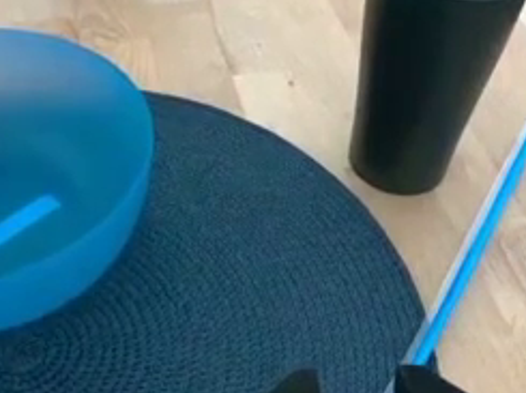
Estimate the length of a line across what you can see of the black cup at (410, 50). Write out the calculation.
True size: about 6.4 cm
Endpoints: (364, 35), (488, 76)
Size in the image = sqrt((488 - 364)^2 + (76 - 35)^2) = 131 px
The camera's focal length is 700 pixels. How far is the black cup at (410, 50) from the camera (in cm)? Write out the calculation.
Depth = focal length * true size / size in the image = 700 * 6.4 / 131 = 34.2 cm
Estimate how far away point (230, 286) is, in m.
0.348
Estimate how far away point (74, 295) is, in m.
0.315
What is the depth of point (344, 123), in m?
0.437
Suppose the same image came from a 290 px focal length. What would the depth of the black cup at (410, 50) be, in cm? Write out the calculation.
Depth = focal length * true size / size in the image = 290 * 6.4 / 131 = 14.2 cm
